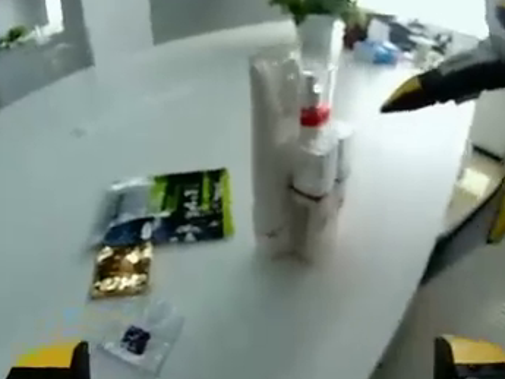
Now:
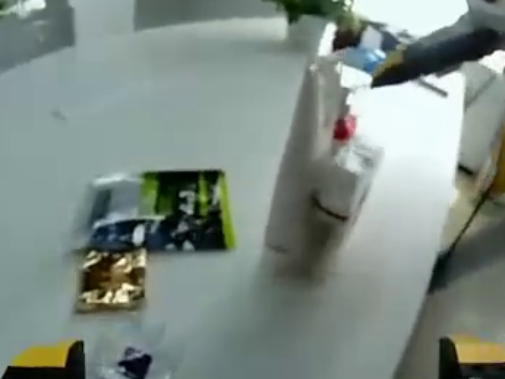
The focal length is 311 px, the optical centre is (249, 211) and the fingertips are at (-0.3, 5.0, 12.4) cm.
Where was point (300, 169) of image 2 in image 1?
[271, 156]
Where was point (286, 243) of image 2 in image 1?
[273, 228]
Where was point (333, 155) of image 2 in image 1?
[302, 141]
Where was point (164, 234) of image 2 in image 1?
[169, 229]
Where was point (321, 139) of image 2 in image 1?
[284, 126]
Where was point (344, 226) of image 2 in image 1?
[323, 207]
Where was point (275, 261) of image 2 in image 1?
[269, 246]
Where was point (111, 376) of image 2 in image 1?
[115, 350]
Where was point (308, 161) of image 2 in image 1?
[274, 147]
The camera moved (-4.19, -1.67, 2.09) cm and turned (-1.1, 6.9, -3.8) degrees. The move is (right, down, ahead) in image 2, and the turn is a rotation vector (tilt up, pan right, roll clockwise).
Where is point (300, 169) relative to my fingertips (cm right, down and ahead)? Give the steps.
In image 1: (271, 156)
Lens distortion: small
With the camera's turn undone = (271, 156) rotated by (1.1, -6.9, 3.8) degrees = (237, 150)
Parallax in x = 237 - 300 = -63 px
Pixels from centre = 237 - 249 = -12 px
Depth = (focal length * move right - pixels from centre * move ahead) / parallax = (311 * (-4.19) - (-12) * 2.09) / (-63) = (-1303.09 - (-25.08)) / (-63) = -1278.01 / (-63) = 20.3 cm
Right of the camera = (x - centre x) * depth / focal length = (300 - 249) * 20.3 / 311 = 3.3 cm
Down from the camera = (y - centre y) * depth / focal length = (169 - 211) * 20.3 / 311 = -2.7 cm
From the fingertips = (right, down, depth) - fingertips = (3.3, -2.7, 20.3) - (-0.3, 5.0, 12.4) = (3.6, -7.7, 7.9) cm
Is that point where the fingertips would close? no
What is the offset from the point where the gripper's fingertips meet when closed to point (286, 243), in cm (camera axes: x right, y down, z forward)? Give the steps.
In image 1: (273, 228)
Lens distortion: small
With the camera's turn undone = (273, 228) rotated by (1.1, -6.9, 3.8) degrees = (235, 222)
Parallax in x = 235 - 286 = -51 px
Pixels from centre = 235 - 249 = -14 px
Depth = (focal length * move right - pixels from centre * move ahead) / parallax = (311 * (-4.19) - (-14) * 2.09) / (-51) = (-1303.09 - (-29.26)) / (-51) = -1273.83 / (-51) = 25.0 cm
Right of the camera = (x - centre x) * depth / focal length = (286 - 249) * 25.0 / 311 = 3.0 cm
Down from the camera = (y - centre y) * depth / focal length = (243 - 211) * 25.0 / 311 = 2.6 cm
From the fingertips = (right, down, depth) - fingertips = (3.0, 2.6, 25.0) - (-0.3, 5.0, 12.4) = (3.3, -2.4, 12.6) cm
Is that point where the fingertips would close? no
